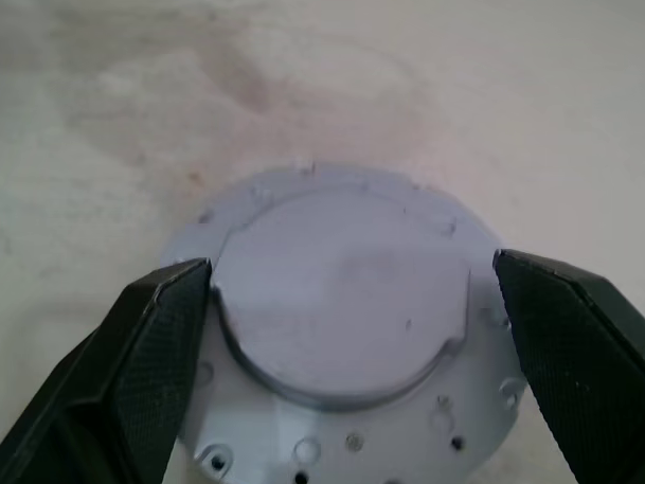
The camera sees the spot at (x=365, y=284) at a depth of 97 millimeters.
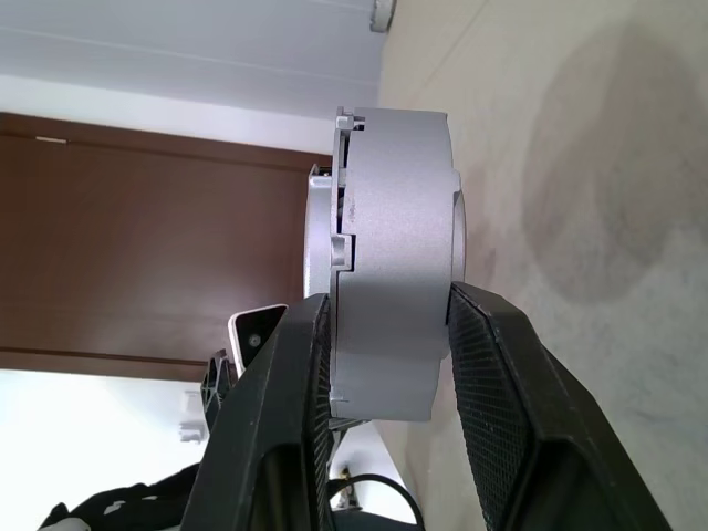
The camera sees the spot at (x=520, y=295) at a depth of 224 millimeters.
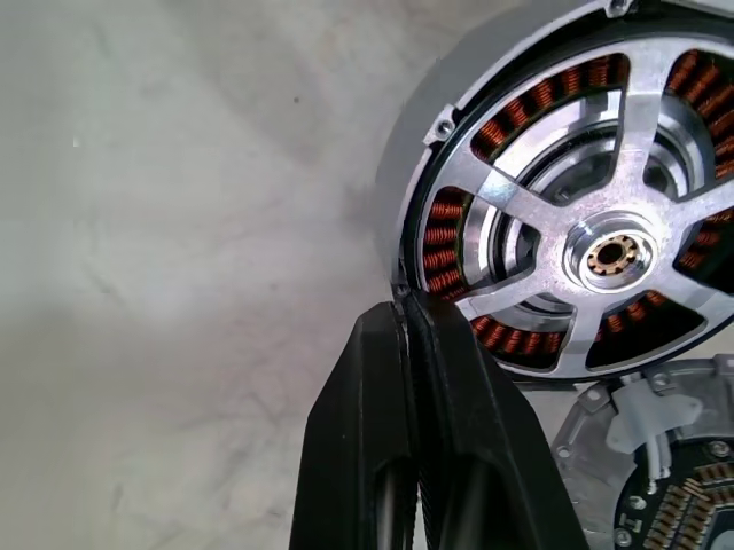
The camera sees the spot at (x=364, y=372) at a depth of 68 millimeters.
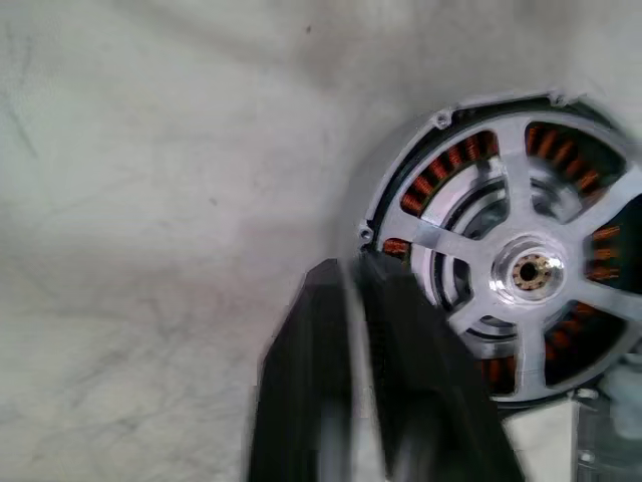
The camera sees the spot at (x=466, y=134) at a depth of 98 millimeters.
